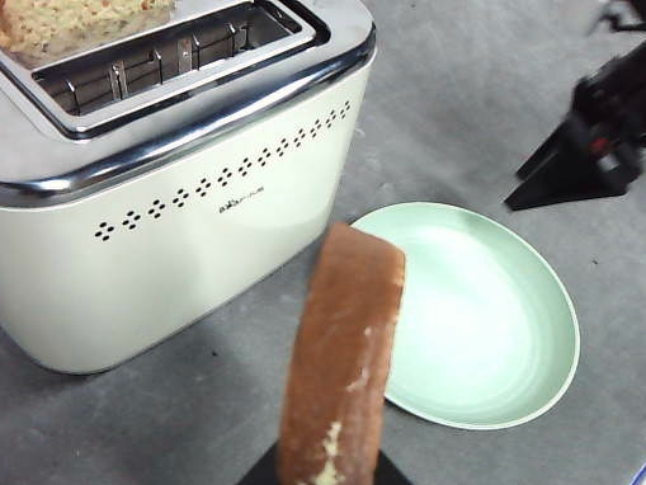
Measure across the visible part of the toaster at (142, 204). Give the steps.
Real span ~ 18.8 cm
Endpoints: (142, 32), (142, 351)
Apparent span = 351 - 32 = 319 px
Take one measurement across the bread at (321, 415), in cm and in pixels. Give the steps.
Real span ~ 1.4 cm
Endpoints: (284, 410), (381, 425)
Apparent span = sqrt((381 - 284)**2 + (425 - 410)**2) = 98 px
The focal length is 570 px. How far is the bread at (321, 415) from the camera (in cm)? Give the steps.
Depth = focal length * real span / apparent span = 570 * 1.4 / 98 = 8.1 cm
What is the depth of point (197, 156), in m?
0.27
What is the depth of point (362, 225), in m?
0.47
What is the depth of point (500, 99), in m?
0.64
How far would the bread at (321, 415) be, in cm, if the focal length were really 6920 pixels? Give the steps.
Depth = focal length * real span / apparent span = 6920 * 1.4 / 98 = 98.9 cm
